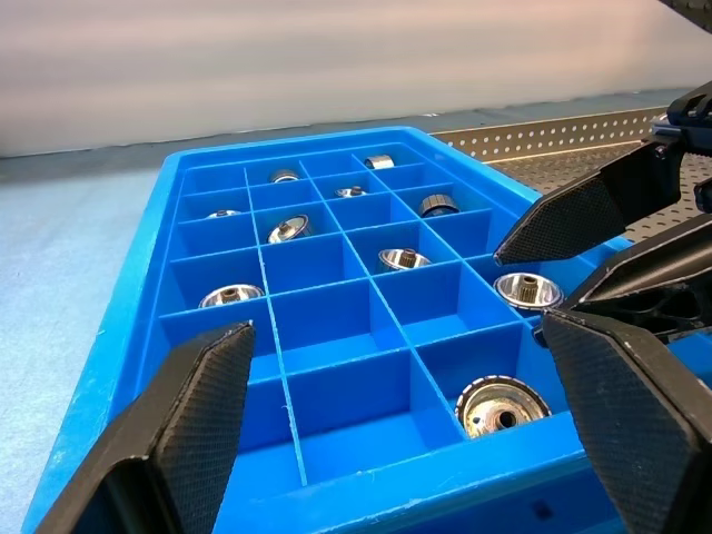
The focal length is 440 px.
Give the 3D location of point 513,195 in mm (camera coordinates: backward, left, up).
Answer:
(-266, -95, 47)

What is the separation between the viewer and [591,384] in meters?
0.084

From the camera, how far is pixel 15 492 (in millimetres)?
182

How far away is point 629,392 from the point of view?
7.1 cm

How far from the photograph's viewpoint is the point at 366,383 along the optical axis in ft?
0.594

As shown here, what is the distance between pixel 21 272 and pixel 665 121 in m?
0.428

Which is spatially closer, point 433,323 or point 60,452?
point 60,452

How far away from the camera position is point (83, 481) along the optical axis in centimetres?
5.7

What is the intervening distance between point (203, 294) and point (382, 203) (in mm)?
146

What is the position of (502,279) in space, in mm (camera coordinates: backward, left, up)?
(-232, -77, -4)

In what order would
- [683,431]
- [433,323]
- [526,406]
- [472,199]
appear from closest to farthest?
[683,431], [526,406], [433,323], [472,199]

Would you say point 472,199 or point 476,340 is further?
point 472,199

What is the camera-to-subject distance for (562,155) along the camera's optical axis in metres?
0.535

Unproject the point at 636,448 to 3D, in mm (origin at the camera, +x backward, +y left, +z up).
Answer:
(-70, -45, -28)

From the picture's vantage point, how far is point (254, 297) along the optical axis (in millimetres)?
234

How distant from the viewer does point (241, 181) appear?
398mm

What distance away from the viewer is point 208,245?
11.74 inches

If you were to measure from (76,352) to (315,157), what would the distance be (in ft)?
0.839

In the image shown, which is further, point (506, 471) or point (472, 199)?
point (472, 199)

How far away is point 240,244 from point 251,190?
67 mm

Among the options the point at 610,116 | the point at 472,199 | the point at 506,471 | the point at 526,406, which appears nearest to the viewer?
the point at 506,471

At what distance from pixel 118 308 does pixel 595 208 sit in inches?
7.79

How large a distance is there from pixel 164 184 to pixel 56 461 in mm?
241
